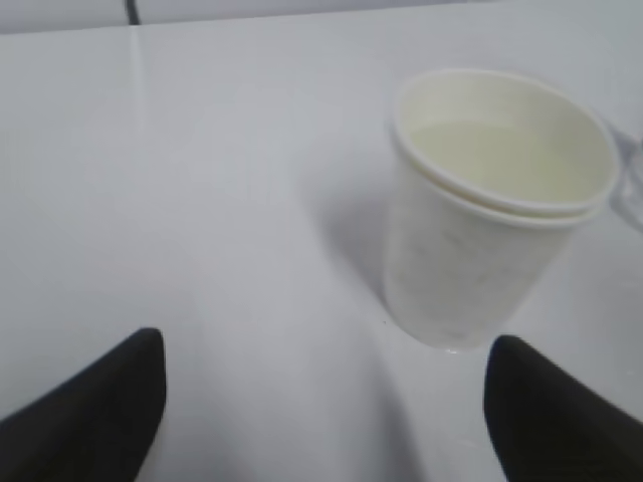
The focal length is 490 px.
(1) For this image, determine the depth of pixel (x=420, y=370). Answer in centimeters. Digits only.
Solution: 18.0
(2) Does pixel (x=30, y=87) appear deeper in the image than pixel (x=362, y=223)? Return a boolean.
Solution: True
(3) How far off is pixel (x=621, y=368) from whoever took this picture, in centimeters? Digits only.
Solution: 18.6
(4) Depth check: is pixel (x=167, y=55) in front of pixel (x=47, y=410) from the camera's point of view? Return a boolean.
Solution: False
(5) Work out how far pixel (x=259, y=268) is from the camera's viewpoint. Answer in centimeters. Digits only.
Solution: 21.1
